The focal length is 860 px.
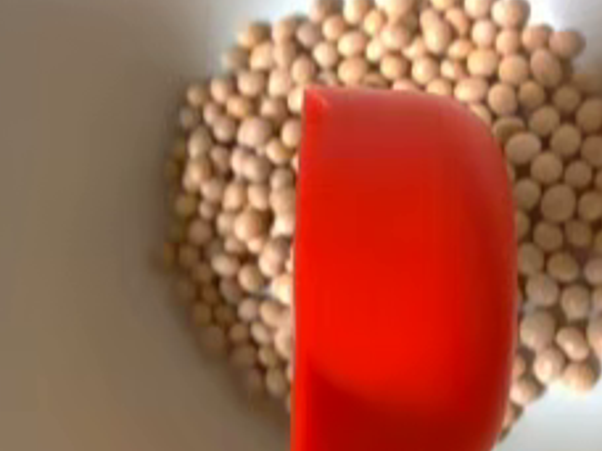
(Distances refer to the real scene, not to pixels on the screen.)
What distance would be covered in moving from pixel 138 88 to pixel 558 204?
0.10 meters

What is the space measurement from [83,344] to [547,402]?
0.11 meters

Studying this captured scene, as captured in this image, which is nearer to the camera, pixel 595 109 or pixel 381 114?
pixel 381 114

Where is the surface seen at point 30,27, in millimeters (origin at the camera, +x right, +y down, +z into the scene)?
(-57, -41, 183)

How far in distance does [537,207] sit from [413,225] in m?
0.10

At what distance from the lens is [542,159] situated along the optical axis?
0.19 metres

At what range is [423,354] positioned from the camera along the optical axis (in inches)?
3.74

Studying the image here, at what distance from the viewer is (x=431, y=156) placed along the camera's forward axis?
0.340ft

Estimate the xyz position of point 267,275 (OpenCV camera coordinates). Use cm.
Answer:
(-0.8, 1.3, 21.0)

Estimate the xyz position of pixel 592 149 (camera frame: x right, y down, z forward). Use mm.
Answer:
(62, -16, 186)

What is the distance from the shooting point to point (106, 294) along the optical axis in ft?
0.69

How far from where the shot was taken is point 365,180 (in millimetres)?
100

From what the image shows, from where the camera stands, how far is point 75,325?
7.87 inches

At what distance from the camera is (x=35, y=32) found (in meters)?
0.18

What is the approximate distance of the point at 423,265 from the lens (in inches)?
3.81

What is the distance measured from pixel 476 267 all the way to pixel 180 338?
13.3 cm

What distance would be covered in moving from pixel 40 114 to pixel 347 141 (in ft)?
0.36

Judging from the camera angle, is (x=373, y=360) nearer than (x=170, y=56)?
Yes

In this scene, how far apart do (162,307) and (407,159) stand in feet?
0.43

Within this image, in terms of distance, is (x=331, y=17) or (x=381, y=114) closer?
(x=381, y=114)

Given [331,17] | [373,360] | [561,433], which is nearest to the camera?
[373,360]

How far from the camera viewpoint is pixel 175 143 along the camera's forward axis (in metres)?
0.22

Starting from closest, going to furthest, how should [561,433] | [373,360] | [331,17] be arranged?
[373,360] → [561,433] → [331,17]
